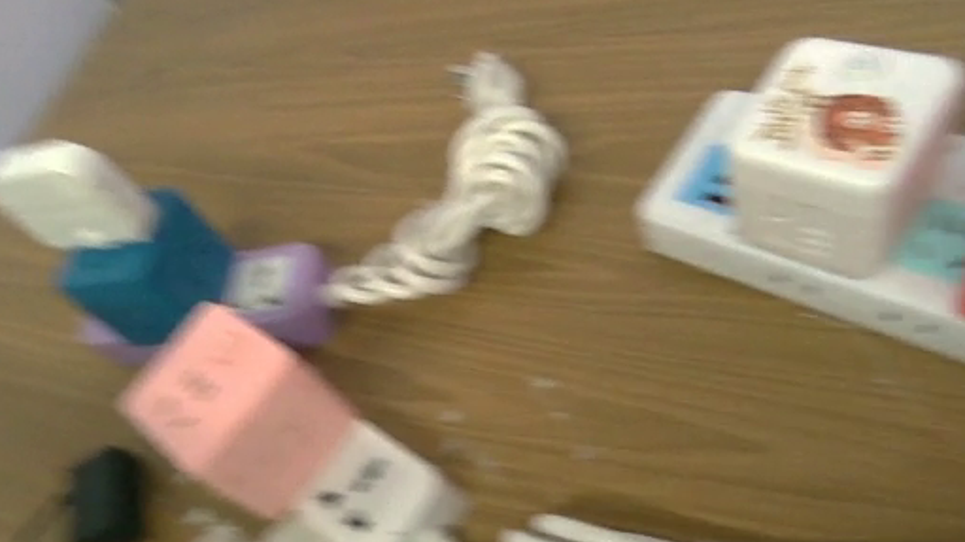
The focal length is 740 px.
Please, the length of the cube @ 225,399?
Answer: Roughly 8.3 centimeters at its longest.
How broad is the cube @ 225,399?
Answer: Close to 5.8 centimeters.
In the actual world, the white adapter @ 59,189 is how far from the cube @ 225,399?
Answer: ~13.0 centimeters
What distance is the white adapter @ 59,189 from the camera at?
Answer: About 32.5 centimeters.
